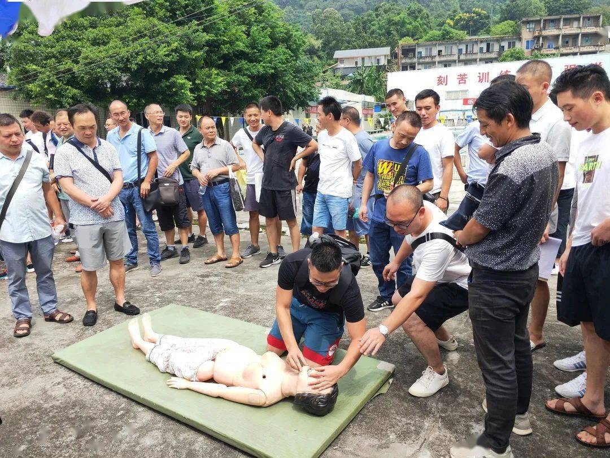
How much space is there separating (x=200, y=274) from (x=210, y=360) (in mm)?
2345

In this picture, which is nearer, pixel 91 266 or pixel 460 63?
pixel 91 266

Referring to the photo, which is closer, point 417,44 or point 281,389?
point 281,389

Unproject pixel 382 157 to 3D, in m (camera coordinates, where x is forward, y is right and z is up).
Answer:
(3.76, 0.69, 0.64)

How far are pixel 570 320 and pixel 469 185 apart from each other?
38.1 inches

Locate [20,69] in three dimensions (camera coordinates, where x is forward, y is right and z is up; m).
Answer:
(17.16, -11.61, 6.48)

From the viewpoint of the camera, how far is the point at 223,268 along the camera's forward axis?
5.20 metres

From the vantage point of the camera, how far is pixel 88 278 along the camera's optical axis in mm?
3844

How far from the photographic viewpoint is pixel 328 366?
2494 millimetres

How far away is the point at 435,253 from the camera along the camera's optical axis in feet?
7.91

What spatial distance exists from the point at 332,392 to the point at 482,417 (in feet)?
2.89

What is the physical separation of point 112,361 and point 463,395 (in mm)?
2423

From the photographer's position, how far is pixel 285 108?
92.3 feet

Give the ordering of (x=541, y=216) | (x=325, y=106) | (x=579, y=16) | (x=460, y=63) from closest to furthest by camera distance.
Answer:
1. (x=541, y=216)
2. (x=325, y=106)
3. (x=579, y=16)
4. (x=460, y=63)

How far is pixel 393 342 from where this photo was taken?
10.9 ft

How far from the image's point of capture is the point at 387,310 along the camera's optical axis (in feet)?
12.8

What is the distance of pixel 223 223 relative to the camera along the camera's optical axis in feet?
17.6

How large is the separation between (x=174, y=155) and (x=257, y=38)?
21546mm

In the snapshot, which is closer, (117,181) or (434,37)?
(117,181)

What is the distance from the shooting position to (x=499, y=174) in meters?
1.82

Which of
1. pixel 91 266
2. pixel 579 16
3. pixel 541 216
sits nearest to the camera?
pixel 541 216

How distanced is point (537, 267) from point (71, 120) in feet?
12.3

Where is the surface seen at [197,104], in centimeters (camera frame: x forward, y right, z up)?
(2288, -585, 677)
